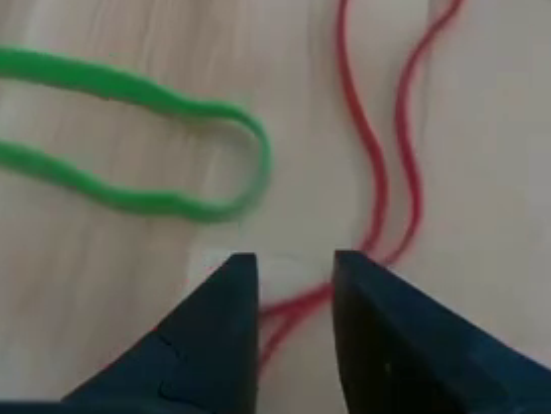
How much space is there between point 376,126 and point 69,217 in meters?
0.07

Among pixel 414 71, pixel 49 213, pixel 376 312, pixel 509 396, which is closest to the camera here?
pixel 509 396

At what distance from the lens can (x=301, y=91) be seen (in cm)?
14.0

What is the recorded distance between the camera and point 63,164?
0.13 meters

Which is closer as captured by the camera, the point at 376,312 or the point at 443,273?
the point at 376,312

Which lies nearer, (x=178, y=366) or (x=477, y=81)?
(x=178, y=366)

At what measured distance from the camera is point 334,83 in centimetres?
14.2

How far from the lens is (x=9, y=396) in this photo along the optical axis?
0.11m

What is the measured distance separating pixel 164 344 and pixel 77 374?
1.97 inches

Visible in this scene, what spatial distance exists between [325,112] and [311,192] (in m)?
0.02

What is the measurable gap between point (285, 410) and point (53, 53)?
85mm

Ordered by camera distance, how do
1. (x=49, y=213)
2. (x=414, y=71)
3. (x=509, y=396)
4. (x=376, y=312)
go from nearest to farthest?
1. (x=509, y=396)
2. (x=376, y=312)
3. (x=49, y=213)
4. (x=414, y=71)

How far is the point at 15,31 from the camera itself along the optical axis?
0.442 ft

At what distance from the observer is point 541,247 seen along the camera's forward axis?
13.6 cm

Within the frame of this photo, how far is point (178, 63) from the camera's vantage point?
138 millimetres

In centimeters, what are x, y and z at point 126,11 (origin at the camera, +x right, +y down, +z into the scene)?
(-3.3, -4.3, 14.0)

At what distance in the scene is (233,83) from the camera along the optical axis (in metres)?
0.14

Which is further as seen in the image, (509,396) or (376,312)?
(376,312)

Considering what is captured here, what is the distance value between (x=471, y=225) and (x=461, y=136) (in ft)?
0.07

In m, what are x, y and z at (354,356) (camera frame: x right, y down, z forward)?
(0.011, 0.021, 0.093)

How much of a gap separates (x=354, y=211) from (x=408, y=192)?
12 mm

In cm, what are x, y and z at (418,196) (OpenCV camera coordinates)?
(2.9, -0.2, 13.6)

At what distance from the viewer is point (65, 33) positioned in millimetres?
136
